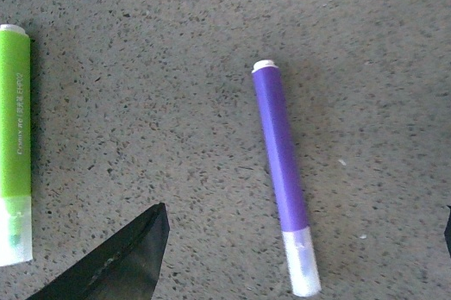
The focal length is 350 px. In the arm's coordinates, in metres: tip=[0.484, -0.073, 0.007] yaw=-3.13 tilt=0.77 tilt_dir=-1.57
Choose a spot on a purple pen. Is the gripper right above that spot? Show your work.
Purple pen: pixel (284, 169)
Where the gripper would land: (284, 224)
Offset right in the image ≈ -0.001 m
Offset up in the image ≈ 0.029 m
Image right, in the arm's axes = (cos(yaw), sin(yaw)) = (cos(-3.13), sin(-3.13)) = (-1.000, -0.012)
Image up, in the arm's axes = (-sin(yaw), cos(yaw)) = (0.012, -1.000)
Move = offset right × image right + offset up × image up = -0.001 × (-1.000, -0.012) + 0.029 × (0.012, -1.000) = (0.001, -0.029) m
Target = tip + move = (0.484, -0.073) + (0.001, -0.029) = (0.485, -0.102) m
Length of the move = √(0.001² + (-0.029)²) = 0.029 m
Lined up (within 0.02 m)? 0.029 ≥ 0.02, so no
